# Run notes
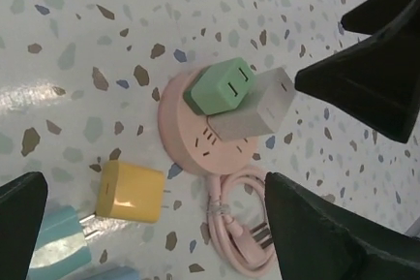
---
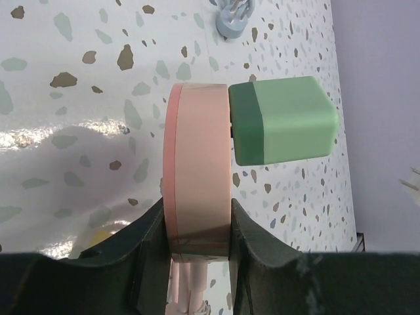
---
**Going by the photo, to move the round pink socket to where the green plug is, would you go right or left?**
right

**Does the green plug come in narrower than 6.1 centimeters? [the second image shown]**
yes

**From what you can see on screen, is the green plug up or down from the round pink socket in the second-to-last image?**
up

